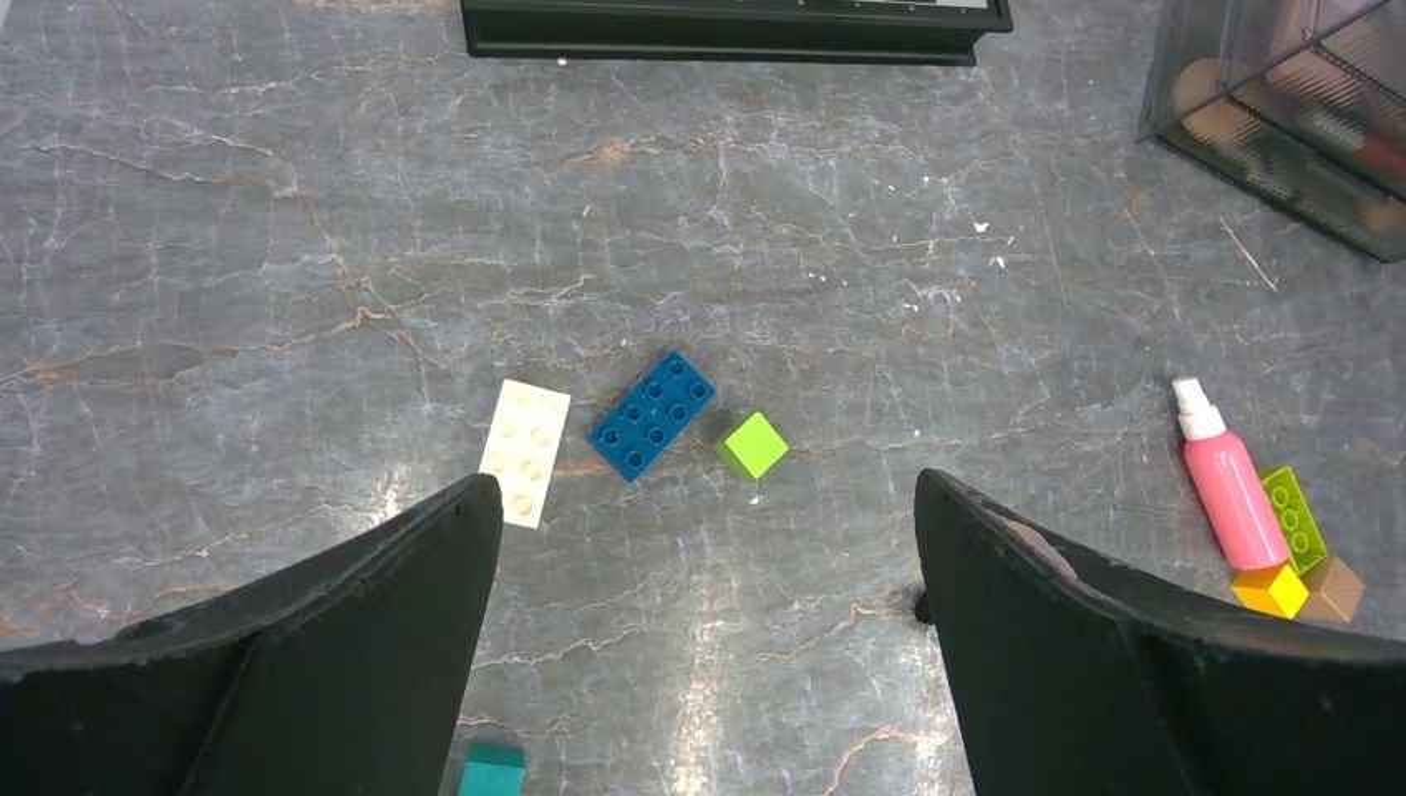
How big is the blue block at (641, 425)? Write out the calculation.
Real span ≈ 6.3 cm
Edge pixels: (609, 460), (694, 370)
Span in pixels = √((694 − 609)² + (460 − 370)²) = 124 px
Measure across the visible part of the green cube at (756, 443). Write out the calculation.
Real span ≈ 2.8 cm
Edge pixels: (729, 466), (773, 430)
Span in pixels = √((773 − 729)² + (466 − 430)²) = 57 px
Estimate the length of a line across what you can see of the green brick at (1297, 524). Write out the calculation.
Real span ≈ 6.5 cm
Edge pixels: (1278, 468), (1312, 565)
Span in pixels = √((1312 − 1278)² + (565 − 468)²) = 103 px
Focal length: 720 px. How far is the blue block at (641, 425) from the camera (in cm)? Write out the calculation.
Depth = focal length × real span ÷ span in pixels = 720 × 6.3 ÷ 124 = 36.6 cm
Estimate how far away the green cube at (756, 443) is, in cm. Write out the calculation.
Depth = focal length × real span ÷ span in pixels = 720 × 2.8 ÷ 57 = 35.4 cm
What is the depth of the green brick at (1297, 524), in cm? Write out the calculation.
Depth = focal length × real span ÷ span in pixels = 720 × 6.5 ÷ 103 = 45.4 cm
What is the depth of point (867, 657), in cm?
38.2
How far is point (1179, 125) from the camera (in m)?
0.49
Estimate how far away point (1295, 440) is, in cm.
50.0
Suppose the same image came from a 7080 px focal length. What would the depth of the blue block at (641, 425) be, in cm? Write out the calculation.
Depth = focal length × real span ÷ span in pixels = 7080 × 6.3 ÷ 124 = 359.7 cm
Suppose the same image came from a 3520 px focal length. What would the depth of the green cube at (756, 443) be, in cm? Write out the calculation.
Depth = focal length × real span ÷ span in pixels = 3520 × 2.8 ÷ 57 = 172.9 cm
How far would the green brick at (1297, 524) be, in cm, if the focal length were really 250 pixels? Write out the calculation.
Depth = focal length × real span ÷ span in pixels = 250 × 6.5 ÷ 103 = 15.8 cm
